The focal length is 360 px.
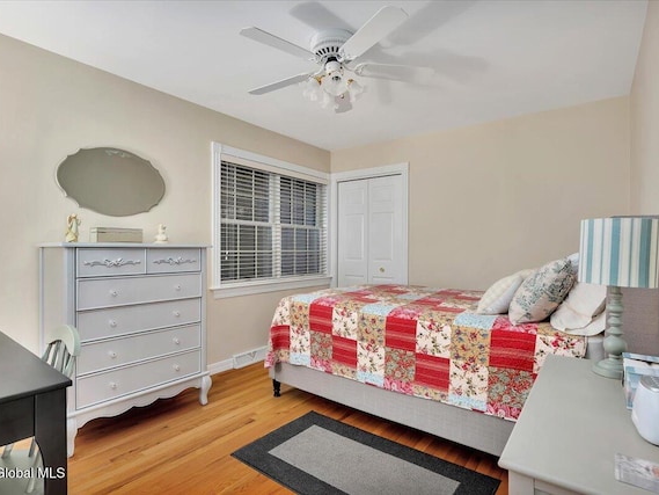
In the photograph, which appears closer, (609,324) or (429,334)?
(609,324)

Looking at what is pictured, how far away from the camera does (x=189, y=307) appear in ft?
8.50

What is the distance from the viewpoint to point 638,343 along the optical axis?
154 cm

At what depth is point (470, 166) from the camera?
3.81 m

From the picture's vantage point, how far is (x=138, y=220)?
277 centimetres

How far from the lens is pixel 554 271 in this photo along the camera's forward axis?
1.88 metres

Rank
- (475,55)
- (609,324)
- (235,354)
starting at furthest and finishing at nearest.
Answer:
(235,354) > (475,55) > (609,324)

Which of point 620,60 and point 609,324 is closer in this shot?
point 609,324

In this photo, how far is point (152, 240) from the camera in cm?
285

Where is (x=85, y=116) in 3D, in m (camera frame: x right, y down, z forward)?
(-1.72, -0.92, 2.49)

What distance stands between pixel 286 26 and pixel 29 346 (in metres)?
2.52

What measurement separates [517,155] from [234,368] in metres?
3.42

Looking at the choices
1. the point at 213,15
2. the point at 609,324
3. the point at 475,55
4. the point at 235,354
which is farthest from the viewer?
the point at 235,354

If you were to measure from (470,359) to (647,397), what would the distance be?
1.17 meters

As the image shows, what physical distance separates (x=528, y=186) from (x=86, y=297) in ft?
12.2

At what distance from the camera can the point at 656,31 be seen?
69.8 inches

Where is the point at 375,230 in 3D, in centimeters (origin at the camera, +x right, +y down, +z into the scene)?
(57, -21, 450)

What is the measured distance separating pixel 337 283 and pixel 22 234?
3372 mm

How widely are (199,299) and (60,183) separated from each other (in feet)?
3.94

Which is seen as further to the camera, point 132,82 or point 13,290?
point 132,82

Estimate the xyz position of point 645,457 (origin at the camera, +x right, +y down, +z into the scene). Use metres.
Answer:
(0.67, 0.44, 0.79)

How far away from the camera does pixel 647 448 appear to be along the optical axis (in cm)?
82

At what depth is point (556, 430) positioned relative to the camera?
90cm
